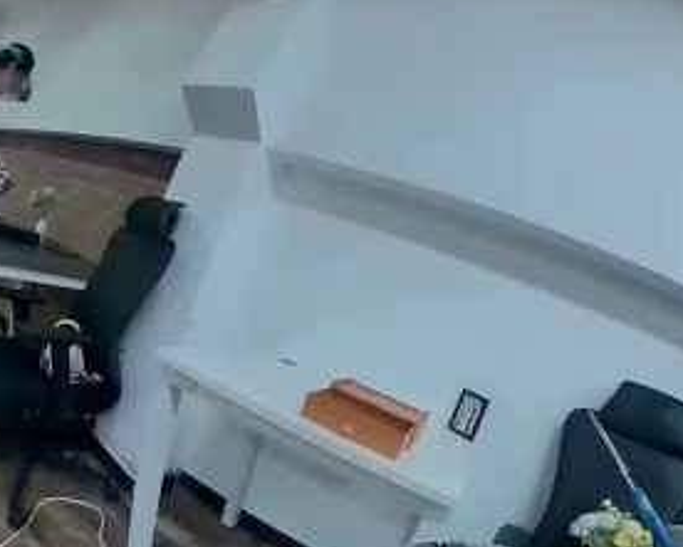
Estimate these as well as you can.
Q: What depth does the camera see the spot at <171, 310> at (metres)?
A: 1.634
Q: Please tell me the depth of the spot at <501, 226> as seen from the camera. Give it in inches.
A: 52.3
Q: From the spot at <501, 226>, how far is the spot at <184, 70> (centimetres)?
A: 204.6
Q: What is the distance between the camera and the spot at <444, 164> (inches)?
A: 52.7
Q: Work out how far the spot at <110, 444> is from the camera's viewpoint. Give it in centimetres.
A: 165.2
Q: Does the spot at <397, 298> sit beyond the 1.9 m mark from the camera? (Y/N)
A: N.
